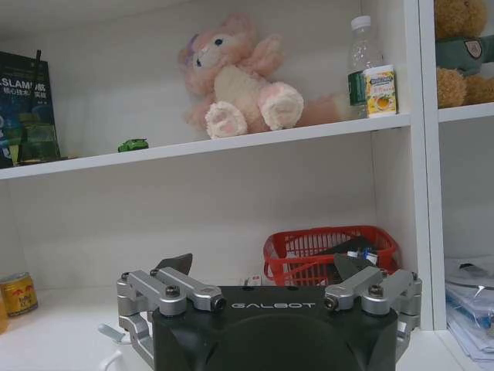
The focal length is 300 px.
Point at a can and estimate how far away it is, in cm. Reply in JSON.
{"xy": [16, 286], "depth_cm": 70.8}
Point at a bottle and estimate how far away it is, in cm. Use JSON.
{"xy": [366, 56], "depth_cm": 52.5}
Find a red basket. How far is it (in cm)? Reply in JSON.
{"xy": [306, 270], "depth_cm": 55.7}
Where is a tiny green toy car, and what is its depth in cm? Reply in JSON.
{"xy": [134, 143], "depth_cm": 56.9}
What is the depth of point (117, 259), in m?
0.815
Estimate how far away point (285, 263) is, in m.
0.560
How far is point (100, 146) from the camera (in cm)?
77.2
